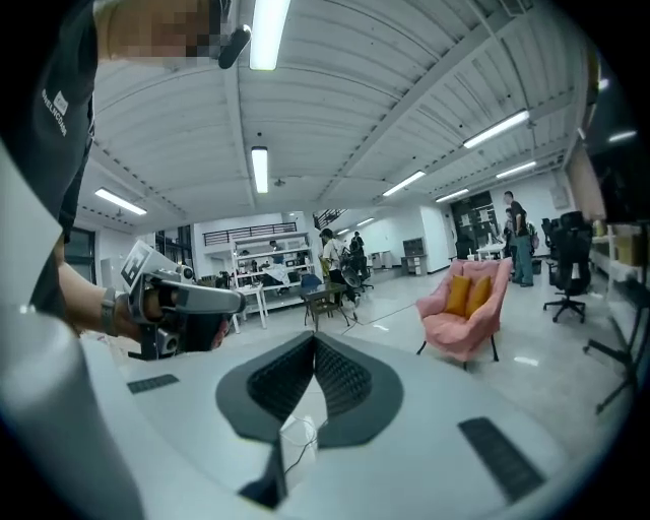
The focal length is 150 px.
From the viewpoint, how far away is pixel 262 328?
256.5 cm

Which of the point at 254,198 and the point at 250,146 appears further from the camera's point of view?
the point at 254,198

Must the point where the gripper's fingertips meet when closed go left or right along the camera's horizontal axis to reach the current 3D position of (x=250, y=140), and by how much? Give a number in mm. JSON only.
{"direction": "left", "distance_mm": 904}

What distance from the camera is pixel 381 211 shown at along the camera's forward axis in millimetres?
5216

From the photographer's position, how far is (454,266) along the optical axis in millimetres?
1181

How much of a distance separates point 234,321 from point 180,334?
279.6 centimetres

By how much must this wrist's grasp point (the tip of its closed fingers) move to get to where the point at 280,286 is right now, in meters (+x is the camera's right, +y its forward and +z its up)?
(-0.790, 3.377, -0.606)

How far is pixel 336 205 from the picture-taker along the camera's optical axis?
179.06 inches

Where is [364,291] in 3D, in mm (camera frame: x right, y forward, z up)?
(1357, 4073, -926)

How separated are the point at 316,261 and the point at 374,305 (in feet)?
5.78

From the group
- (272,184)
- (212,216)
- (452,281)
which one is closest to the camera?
(452,281)

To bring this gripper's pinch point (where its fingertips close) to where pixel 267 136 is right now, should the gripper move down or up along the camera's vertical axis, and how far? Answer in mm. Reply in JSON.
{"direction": "up", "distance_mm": 1761}

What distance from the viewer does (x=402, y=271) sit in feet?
16.77

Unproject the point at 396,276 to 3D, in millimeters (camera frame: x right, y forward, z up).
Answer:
(2931, 5100, -653)

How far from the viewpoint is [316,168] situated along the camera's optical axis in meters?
2.78

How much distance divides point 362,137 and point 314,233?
2.65 metres

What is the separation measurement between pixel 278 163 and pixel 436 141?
2.96 metres

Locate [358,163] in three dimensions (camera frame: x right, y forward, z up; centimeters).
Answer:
(78.3, 247.2, 174.5)

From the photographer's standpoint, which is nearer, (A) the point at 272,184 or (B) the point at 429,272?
(A) the point at 272,184

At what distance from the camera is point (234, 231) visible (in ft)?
18.14

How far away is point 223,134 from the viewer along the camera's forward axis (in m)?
1.47

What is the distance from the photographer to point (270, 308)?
339.5cm

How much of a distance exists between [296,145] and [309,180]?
113.6 cm

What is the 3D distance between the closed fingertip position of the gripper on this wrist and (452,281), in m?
1.60

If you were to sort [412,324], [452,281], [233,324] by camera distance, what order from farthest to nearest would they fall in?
[233,324] > [412,324] > [452,281]

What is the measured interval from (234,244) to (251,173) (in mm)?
1659

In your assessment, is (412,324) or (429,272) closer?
(412,324)
